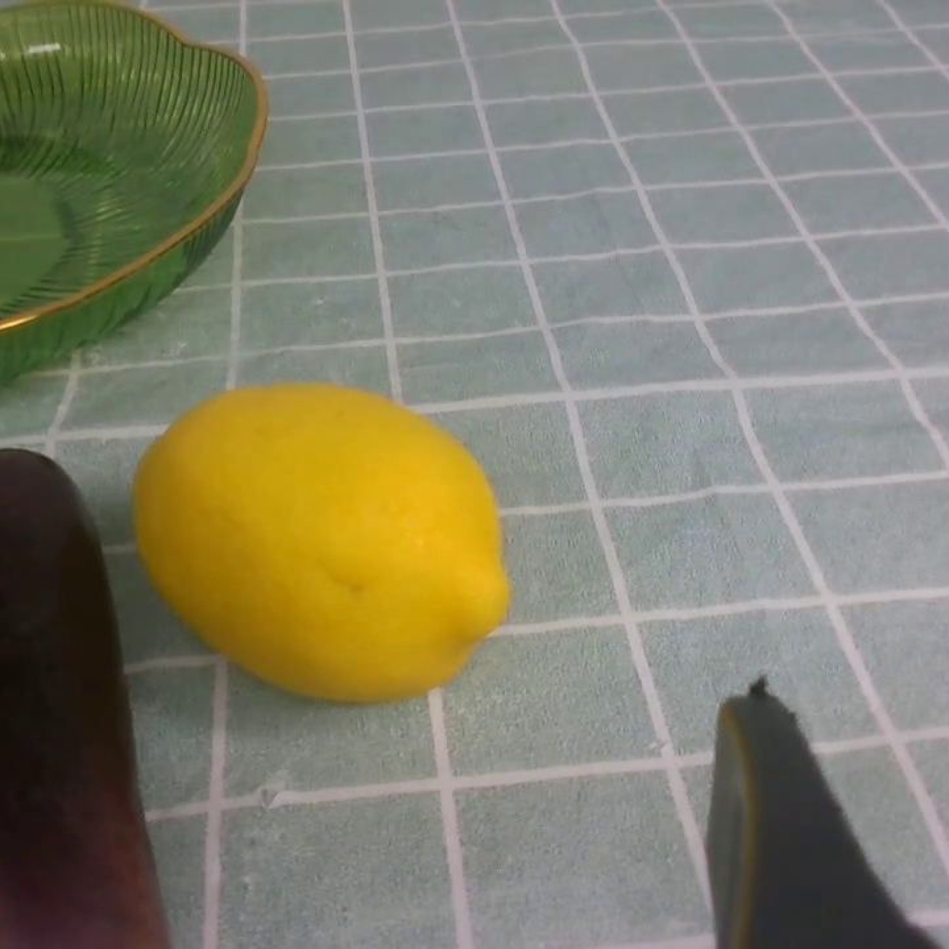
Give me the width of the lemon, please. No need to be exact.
About 8 cm
